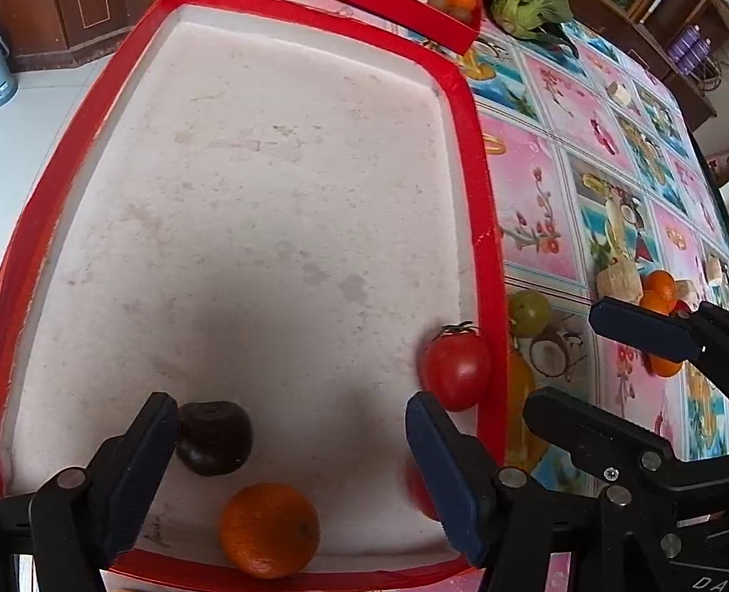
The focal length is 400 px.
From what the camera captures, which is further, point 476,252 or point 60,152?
point 476,252

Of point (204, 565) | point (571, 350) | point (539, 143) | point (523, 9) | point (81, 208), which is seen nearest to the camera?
point (204, 565)

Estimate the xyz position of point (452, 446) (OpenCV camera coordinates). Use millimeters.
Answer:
(23, 36, 91)

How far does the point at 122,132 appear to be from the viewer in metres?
0.160

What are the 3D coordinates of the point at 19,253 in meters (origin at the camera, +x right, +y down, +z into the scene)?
(-0.123, -0.016, 0.103)

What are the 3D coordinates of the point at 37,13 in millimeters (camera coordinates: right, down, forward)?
(-1016, -962, 716)

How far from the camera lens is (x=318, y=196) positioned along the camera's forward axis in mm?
190

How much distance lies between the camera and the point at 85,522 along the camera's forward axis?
2.15 inches

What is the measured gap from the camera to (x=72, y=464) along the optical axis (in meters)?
0.109

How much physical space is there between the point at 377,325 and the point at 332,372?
31 millimetres

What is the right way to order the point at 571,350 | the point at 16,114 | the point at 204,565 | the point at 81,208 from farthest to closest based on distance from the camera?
the point at 16,114, the point at 571,350, the point at 81,208, the point at 204,565

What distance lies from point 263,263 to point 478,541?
0.137 metres

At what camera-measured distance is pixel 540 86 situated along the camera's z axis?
33.6cm

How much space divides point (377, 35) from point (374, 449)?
0.245m

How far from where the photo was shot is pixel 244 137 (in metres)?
0.185

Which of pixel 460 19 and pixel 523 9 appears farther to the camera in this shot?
pixel 523 9

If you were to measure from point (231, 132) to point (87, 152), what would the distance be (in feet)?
0.243

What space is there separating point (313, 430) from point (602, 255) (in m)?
0.254

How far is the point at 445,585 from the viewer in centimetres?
15.2

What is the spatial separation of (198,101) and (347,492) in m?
0.206

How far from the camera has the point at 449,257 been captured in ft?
0.689

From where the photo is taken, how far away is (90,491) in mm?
60

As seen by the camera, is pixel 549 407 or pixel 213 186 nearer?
pixel 549 407
